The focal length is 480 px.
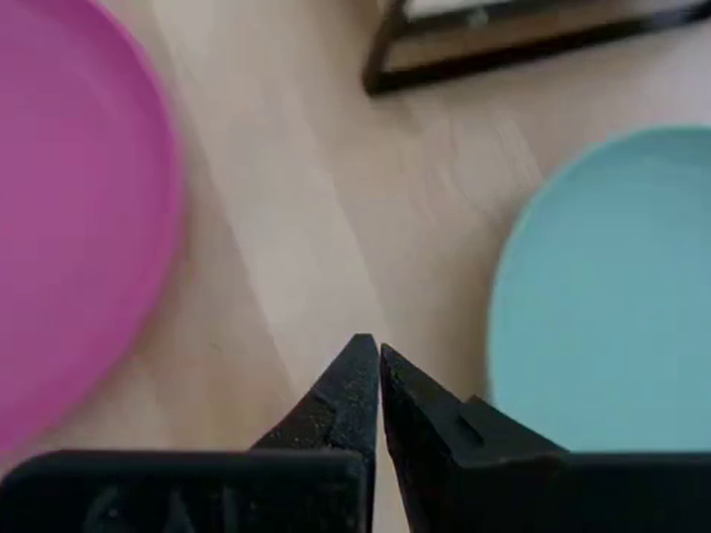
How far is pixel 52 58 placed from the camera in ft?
0.577

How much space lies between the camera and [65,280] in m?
0.159

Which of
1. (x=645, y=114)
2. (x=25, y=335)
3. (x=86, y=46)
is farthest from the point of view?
(x=645, y=114)

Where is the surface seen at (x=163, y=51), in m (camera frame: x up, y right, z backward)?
(0.090, -0.080, -0.193)

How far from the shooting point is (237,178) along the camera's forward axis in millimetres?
189

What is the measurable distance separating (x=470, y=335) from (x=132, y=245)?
0.133 meters

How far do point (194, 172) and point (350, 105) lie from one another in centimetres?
7.2

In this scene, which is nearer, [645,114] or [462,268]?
[462,268]

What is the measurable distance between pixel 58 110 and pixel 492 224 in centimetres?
18.0

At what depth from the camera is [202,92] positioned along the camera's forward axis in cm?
19.3

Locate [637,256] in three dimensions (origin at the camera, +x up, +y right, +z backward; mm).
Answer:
(4, 124, -218)

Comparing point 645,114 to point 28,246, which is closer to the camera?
point 28,246

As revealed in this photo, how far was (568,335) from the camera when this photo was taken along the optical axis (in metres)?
0.203

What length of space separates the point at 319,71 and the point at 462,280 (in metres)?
0.108

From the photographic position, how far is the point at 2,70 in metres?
0.174

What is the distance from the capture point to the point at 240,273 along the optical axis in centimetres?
18.2

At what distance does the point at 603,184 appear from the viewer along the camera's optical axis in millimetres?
207
